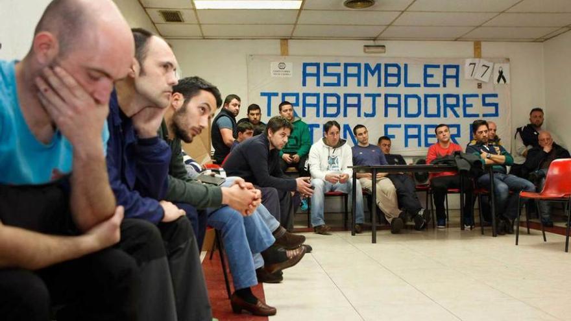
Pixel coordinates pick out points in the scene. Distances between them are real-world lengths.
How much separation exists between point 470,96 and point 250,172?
14.8ft

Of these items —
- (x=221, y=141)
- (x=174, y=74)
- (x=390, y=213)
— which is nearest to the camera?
(x=174, y=74)

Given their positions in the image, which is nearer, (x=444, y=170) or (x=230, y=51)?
(x=444, y=170)

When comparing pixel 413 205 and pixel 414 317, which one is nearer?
pixel 414 317

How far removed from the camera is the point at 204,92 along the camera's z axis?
1861 mm

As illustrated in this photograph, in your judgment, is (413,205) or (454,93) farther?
(454,93)

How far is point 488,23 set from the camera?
593cm

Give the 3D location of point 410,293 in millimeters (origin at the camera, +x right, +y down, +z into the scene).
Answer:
(615, 655, 2443)

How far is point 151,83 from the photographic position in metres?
1.28

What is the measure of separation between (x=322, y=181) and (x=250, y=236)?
3049 mm

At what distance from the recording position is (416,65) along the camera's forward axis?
6.66m

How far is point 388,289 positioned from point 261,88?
4314 mm

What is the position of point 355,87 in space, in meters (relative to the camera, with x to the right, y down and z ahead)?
(0.93, -0.98, 6.60)

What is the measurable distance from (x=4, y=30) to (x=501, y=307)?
242cm

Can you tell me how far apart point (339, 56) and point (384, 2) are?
1.51 m

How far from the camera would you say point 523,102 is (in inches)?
267

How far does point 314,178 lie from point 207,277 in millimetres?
2616

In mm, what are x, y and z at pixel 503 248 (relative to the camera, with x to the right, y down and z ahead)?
(1709, 691, 3885)

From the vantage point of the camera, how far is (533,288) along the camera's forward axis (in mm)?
2537

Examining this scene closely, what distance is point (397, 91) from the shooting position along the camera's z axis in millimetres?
6637

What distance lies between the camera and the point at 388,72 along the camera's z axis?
6637mm

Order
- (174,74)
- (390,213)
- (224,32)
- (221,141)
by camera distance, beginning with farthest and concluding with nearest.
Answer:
(224,32), (390,213), (221,141), (174,74)

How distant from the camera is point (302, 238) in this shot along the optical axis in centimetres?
271
